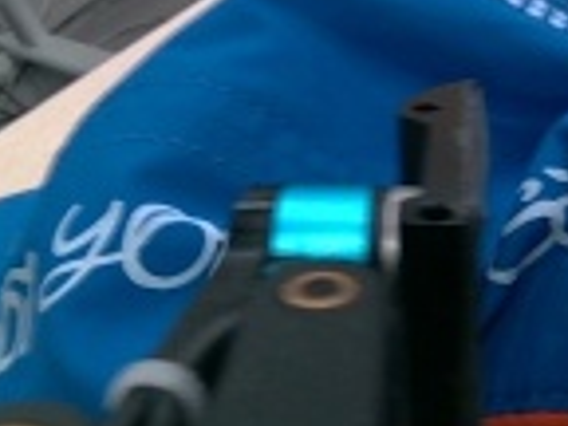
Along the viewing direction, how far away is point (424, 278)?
7.8 cm
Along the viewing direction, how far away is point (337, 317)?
6.8 cm
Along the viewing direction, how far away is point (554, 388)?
9.5 cm
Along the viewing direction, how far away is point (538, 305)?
9.9 cm
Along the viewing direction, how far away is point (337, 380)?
6.2 cm
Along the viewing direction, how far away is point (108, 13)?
185.8 cm
